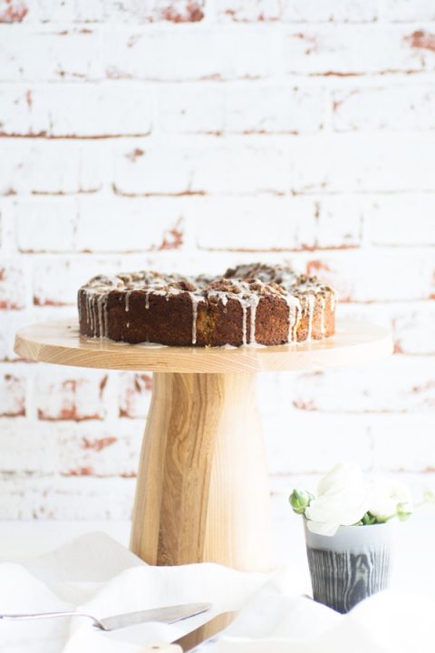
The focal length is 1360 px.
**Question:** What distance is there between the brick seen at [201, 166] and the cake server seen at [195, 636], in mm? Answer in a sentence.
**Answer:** The brick seen at [201, 166] and the cake server seen at [195, 636] are 613 mm apart.

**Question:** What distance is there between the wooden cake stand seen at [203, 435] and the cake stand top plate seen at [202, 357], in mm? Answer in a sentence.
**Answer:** The wooden cake stand seen at [203, 435] and the cake stand top plate seen at [202, 357] are 148 mm apart.

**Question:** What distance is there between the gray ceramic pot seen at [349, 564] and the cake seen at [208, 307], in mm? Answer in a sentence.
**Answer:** The gray ceramic pot seen at [349, 564] and the cake seen at [208, 307] are 257 mm apart.

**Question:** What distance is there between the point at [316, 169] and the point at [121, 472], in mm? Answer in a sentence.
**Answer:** The point at [316, 169] and the point at [121, 472] are 420 mm apart.

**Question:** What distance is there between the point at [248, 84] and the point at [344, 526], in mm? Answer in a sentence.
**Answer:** The point at [248, 84] and the point at [344, 526] are 624 mm apart.

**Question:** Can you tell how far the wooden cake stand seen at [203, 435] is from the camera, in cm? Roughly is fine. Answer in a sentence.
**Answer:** Along the camera's viewing axis, the wooden cake stand seen at [203, 435] is 128 cm out.

